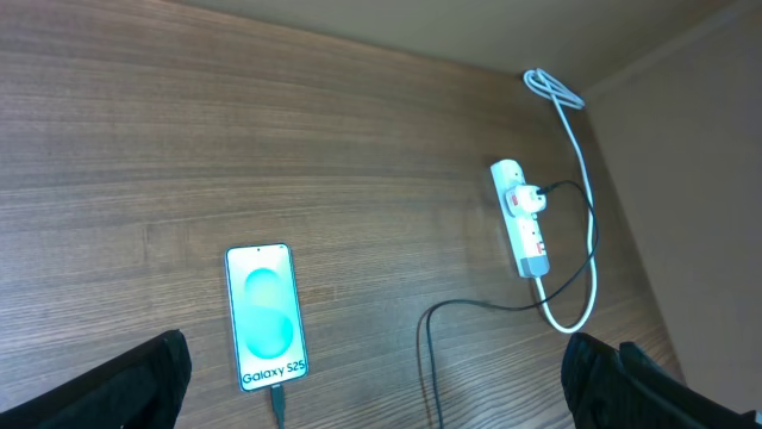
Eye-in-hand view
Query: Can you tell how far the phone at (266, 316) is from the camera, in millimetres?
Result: Approx. 404 mm.
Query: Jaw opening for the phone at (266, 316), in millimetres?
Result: Approx. 68 mm.
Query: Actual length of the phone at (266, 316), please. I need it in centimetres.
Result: Approx. 14.3 cm.
